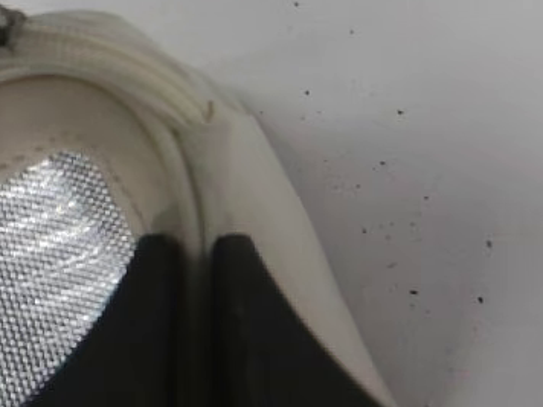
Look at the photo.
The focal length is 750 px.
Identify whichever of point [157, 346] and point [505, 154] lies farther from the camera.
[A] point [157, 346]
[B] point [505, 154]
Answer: [B]
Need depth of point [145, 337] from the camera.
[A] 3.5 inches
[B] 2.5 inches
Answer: [A]
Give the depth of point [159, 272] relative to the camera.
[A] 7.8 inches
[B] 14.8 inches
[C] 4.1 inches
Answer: [C]
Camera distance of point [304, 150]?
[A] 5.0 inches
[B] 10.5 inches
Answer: [B]
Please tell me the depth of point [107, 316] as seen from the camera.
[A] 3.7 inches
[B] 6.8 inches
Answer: [A]
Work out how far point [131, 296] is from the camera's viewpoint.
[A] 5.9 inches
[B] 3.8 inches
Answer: [B]
